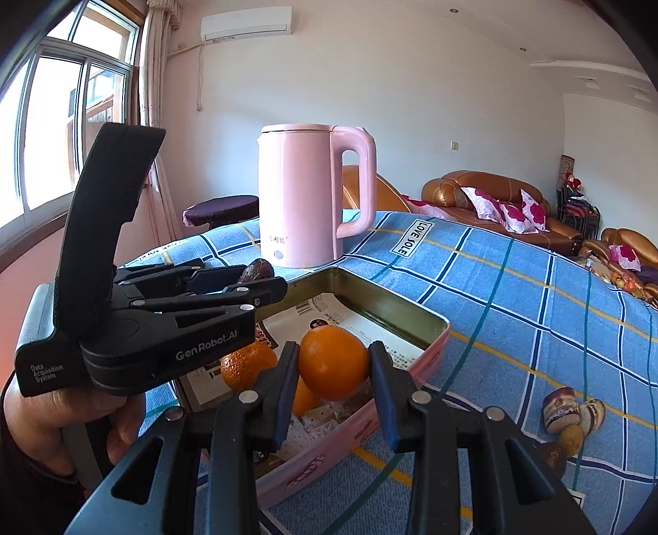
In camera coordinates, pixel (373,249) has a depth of 41.2 cm.
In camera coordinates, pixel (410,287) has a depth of 32.2 cm.
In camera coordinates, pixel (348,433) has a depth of 12.3 cm.
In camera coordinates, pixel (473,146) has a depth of 222.3 cm.
